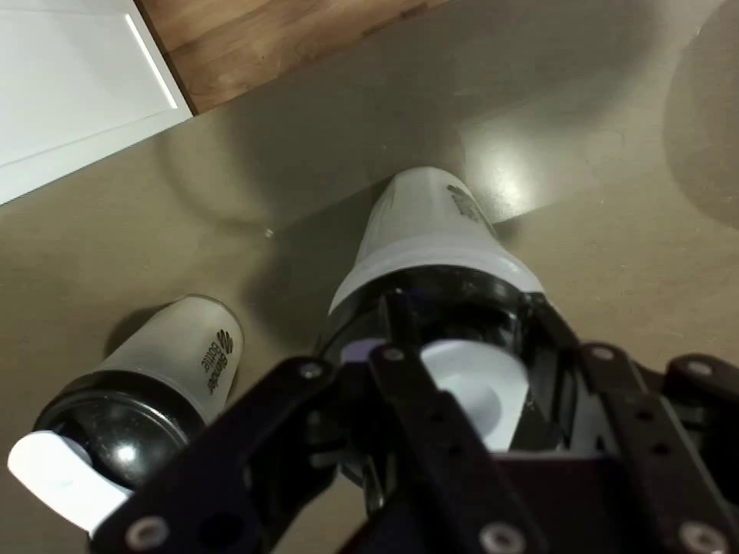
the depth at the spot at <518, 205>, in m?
around 0.383 m
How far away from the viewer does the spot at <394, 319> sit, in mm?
around 152 mm
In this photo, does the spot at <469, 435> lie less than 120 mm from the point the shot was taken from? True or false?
true
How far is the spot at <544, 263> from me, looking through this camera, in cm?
around 39.9 cm
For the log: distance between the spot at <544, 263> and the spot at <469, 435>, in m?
around 0.324 m
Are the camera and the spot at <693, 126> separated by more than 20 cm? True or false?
true
